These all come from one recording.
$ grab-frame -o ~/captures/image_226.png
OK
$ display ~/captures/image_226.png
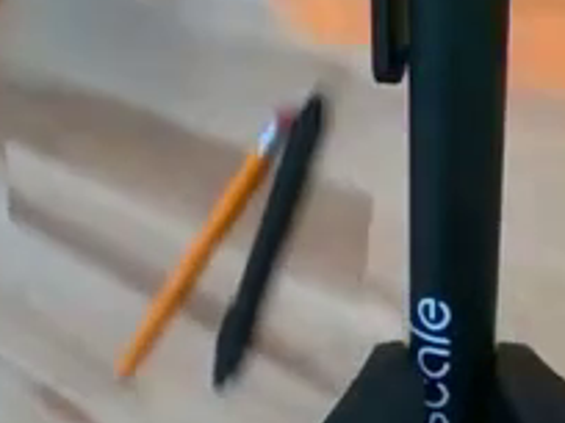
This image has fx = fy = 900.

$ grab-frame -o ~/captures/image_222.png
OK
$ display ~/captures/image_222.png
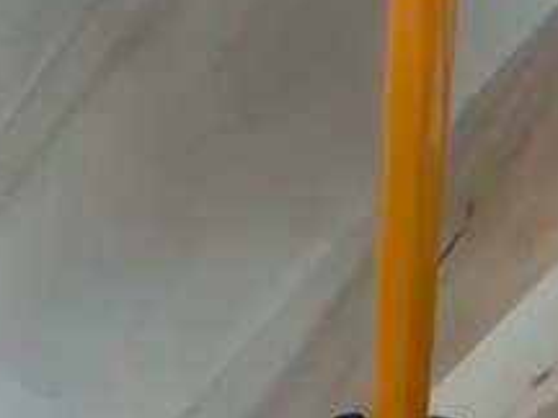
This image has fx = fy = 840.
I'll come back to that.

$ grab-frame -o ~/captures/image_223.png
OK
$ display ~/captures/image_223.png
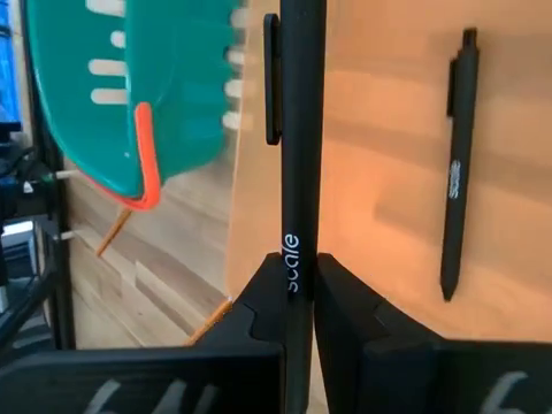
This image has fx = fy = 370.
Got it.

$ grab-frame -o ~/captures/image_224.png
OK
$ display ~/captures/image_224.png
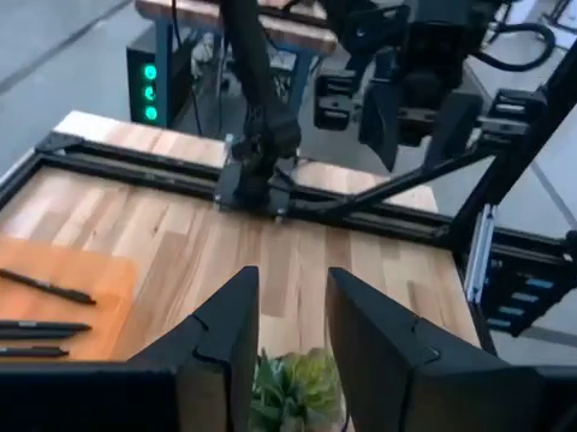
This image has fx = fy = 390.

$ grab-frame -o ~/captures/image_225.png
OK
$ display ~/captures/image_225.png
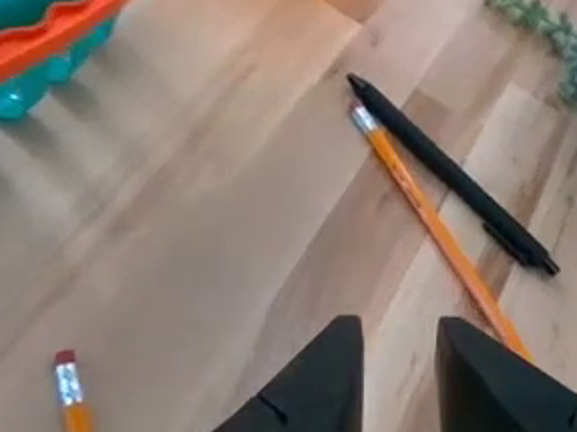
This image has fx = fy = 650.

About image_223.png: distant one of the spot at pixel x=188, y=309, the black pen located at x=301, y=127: the spot at pixel x=188, y=309
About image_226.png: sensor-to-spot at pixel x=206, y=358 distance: 0.41m
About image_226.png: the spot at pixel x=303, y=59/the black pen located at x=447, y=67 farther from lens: the spot at pixel x=303, y=59
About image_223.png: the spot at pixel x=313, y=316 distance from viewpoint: 0.11m
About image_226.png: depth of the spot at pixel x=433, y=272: 0.10m
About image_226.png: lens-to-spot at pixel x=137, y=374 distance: 0.44m
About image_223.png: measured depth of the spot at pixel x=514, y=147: 0.19m
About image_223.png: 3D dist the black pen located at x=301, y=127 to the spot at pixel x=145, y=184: 0.19m
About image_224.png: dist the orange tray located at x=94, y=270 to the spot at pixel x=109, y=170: 0.21m
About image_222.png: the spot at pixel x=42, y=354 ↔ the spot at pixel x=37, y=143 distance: 0.05m
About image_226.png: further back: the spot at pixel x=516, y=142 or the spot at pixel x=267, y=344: the spot at pixel x=267, y=344
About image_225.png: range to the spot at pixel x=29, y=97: 0.28m
